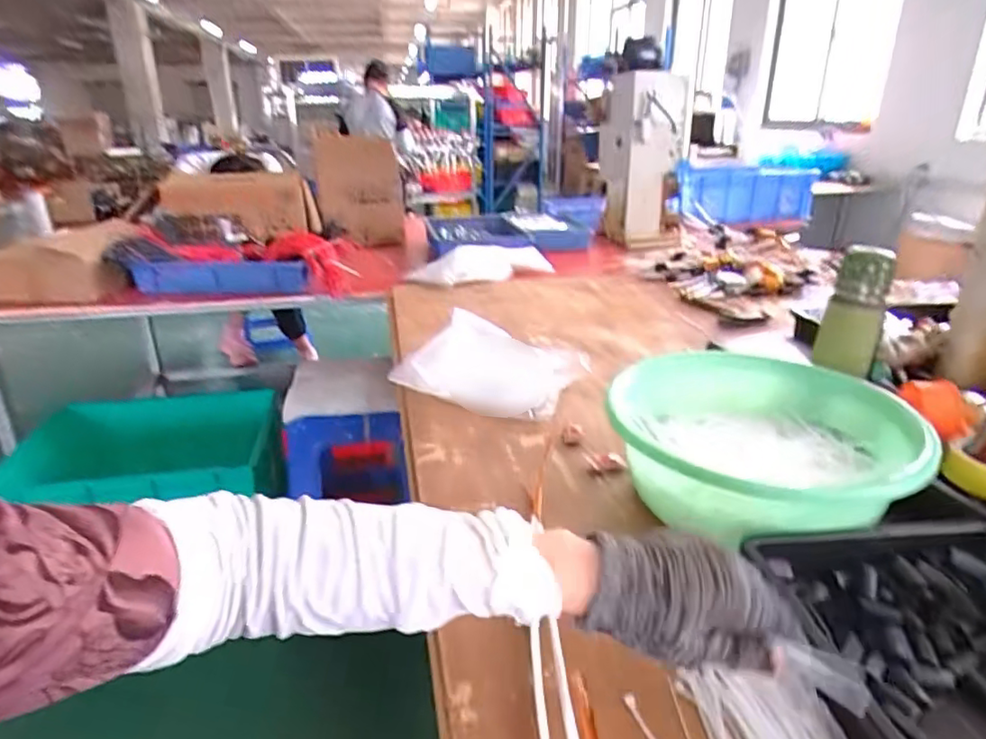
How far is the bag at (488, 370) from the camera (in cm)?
91.7
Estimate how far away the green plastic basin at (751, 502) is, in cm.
66.0
